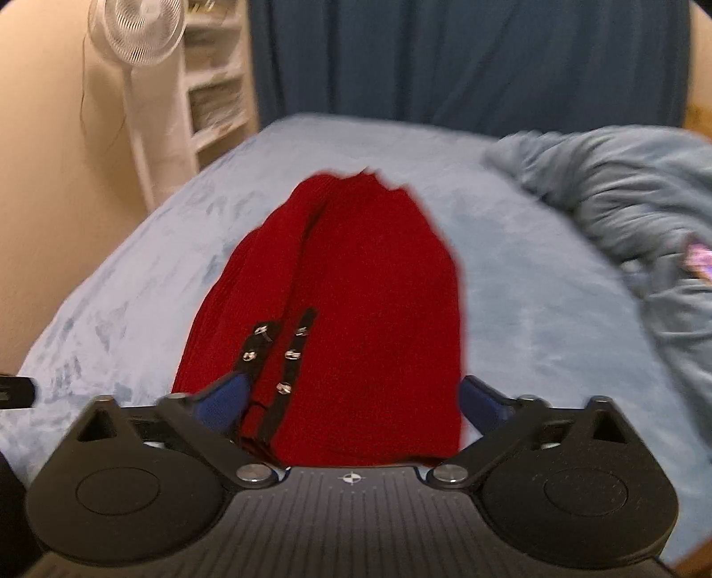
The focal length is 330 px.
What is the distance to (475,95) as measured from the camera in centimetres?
111.5

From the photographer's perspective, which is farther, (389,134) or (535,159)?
(389,134)

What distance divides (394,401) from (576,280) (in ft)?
1.423

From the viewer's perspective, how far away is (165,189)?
1.081 metres

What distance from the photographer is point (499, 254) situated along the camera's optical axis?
55.1 centimetres

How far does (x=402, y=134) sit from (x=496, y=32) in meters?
0.620

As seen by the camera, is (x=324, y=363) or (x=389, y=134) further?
(x=389, y=134)

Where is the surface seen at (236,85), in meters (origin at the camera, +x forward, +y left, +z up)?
(1.191, 0.531, 0.952)

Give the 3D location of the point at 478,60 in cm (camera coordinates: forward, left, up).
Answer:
(100.1, -49.1, 94.6)

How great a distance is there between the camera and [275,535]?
0.041 m

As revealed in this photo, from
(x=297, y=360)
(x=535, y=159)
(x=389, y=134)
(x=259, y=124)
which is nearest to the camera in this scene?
(x=297, y=360)

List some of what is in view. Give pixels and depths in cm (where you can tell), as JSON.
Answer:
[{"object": "white fan", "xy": [137, 31]}, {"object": "red knitted cardigan", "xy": [356, 284], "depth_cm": 42.2}, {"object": "rumpled blue duvet", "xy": [623, 200], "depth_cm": 48.5}]

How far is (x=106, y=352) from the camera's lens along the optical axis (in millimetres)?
340

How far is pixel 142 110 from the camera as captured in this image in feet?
2.795

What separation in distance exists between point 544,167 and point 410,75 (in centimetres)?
75.9

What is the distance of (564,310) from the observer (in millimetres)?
446

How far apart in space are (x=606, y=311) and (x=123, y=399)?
709 millimetres

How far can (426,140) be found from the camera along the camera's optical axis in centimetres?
108.7
